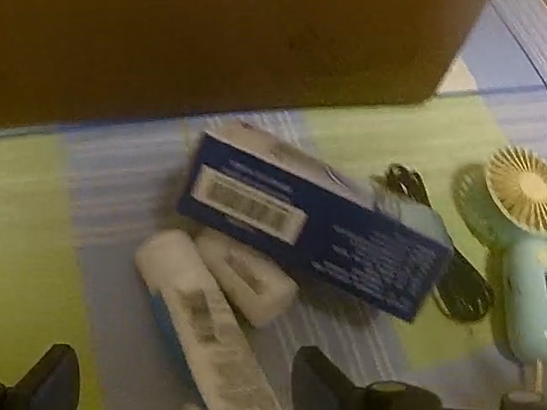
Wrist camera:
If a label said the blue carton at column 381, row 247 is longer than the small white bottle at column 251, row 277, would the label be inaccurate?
No
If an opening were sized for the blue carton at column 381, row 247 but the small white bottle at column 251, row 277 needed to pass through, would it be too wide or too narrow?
Too wide
